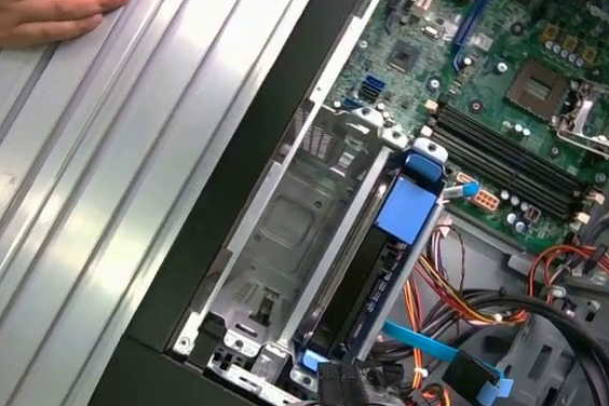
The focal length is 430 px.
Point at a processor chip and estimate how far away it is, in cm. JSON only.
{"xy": [539, 89], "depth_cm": 34.9}
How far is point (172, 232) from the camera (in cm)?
35.6
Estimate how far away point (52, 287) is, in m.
0.352
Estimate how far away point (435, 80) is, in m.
0.345
